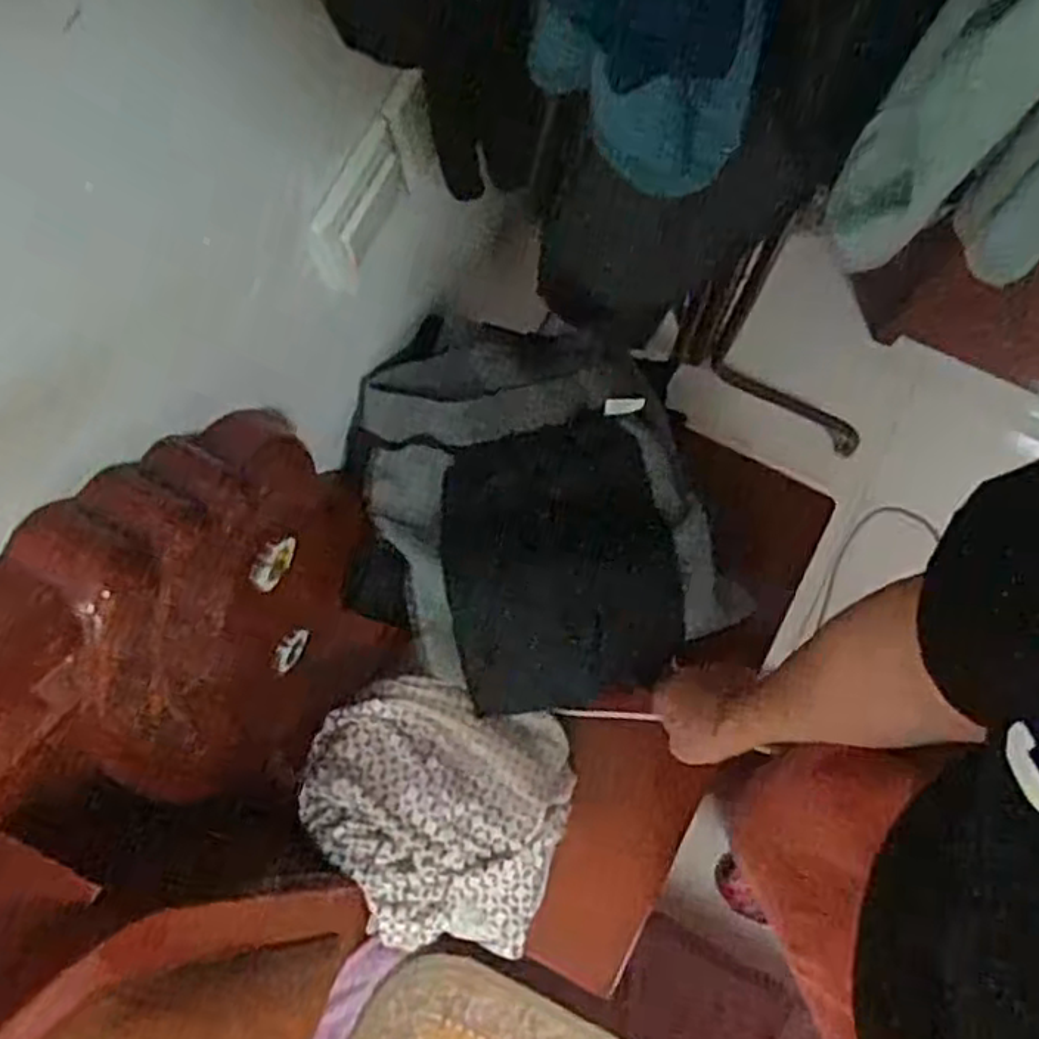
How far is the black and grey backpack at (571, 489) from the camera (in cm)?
74.3
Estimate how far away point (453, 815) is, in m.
0.68
